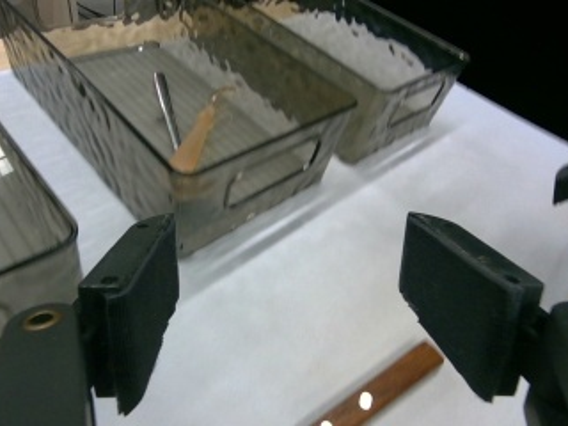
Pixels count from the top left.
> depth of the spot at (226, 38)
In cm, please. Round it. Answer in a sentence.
The estimated depth of the spot at (226, 38) from the camera is 34 cm.
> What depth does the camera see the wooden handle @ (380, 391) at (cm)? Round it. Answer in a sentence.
The camera is separated from the wooden handle @ (380, 391) by 21 cm.
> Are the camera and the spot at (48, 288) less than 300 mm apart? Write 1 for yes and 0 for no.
1
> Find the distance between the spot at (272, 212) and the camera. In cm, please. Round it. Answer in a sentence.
The spot at (272, 212) has a depth from the camera of 29 cm.
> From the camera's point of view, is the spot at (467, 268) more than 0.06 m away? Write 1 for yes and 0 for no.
1
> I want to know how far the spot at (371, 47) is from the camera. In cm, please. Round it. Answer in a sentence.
The distance from the camera to the spot at (371, 47) is 45 cm.
